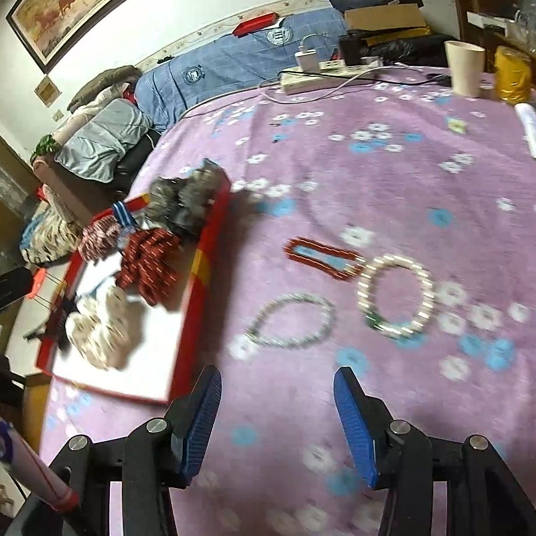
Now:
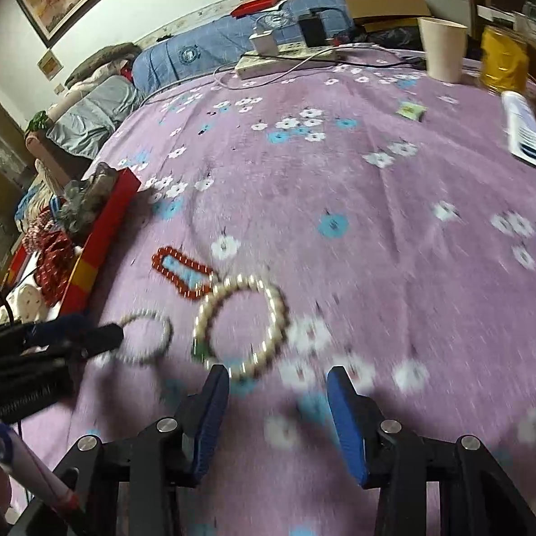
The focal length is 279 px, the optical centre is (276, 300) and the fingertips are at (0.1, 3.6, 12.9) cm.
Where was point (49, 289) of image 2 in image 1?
[154, 287]
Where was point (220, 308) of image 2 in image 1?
[375, 283]
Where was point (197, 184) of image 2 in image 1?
[300, 185]
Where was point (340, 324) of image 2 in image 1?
[470, 285]
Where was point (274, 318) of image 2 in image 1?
[424, 286]
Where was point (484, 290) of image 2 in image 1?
out of view
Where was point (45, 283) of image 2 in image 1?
[149, 281]
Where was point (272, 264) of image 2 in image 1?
[406, 247]
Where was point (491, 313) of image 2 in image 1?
out of view
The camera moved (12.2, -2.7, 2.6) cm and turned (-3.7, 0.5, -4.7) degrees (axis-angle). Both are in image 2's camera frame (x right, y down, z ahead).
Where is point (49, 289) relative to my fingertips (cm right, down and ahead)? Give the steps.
Match in image 1: (154, 287)
Lens distortion: too large to triangulate
Depth ≈ 21.6 cm
Right of the camera ≈ -23.6 cm
Down from the camera ≈ -1.2 cm
Offset = (right, down, depth) - fingertips = (-23.6, -1.2, 21.6) - (0.1, 3.6, 12.9) = (-23.7, -4.8, 8.7) cm
Would closing now pinch that exact spot? no
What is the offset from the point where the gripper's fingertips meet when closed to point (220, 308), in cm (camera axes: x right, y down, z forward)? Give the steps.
Match in image 1: (375, 283)
Lens distortion: small
Corrected for the turn = (375, 283) rotated by (3.7, -0.5, 4.7) degrees = (375, 273)
Shift in x = 375 - 220 = 155 px
Pixels from centre = 375 - 276 = 99 px
Depth = (focal length × move right - pixels from centre × move ahead) / shift = (279 × 12.2 - 99 × 2.6) / 155 = (3403.8 - 257.4) / 155 = 3146.4 / 155 = 20.3 cm
Right of the camera = (x - centre x) × depth / focal length = (220 - 276) × 20.3 / 279 = -4.1 cm
Down from the camera = (y - centre y) × depth / focal length = (308 - 300) × 20.3 / 279 = 0.6 cm
Offset = (right, down, depth) - fingertips = (-4.1, 0.6, 20.3) - (0.1, 3.6, 12.9) = (-4.2, -3.0, 7.4) cm
Would closing now pinch that exact spot? no
